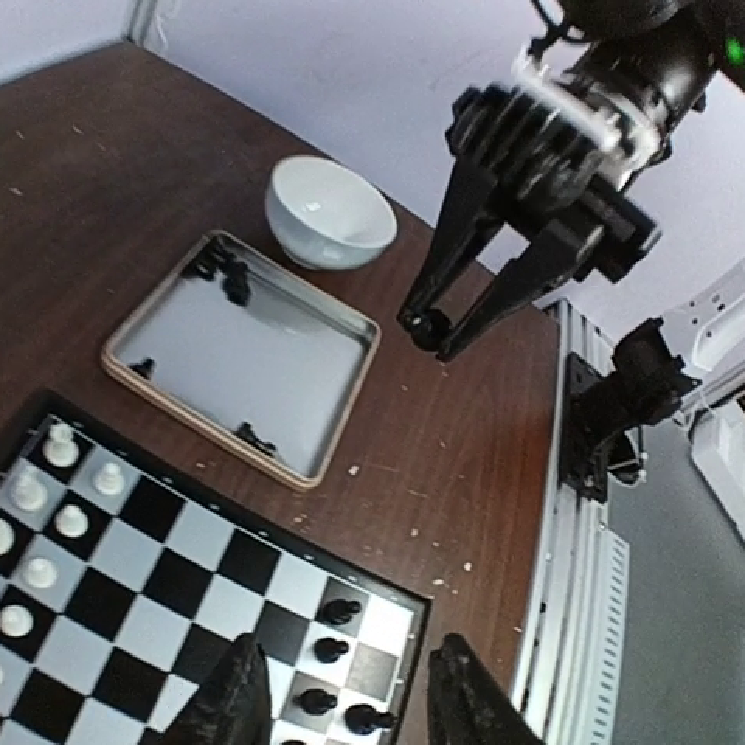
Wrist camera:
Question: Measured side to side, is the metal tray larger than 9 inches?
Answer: no

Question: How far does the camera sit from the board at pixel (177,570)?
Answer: 10.5 inches

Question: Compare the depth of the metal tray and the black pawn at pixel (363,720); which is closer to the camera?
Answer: the black pawn

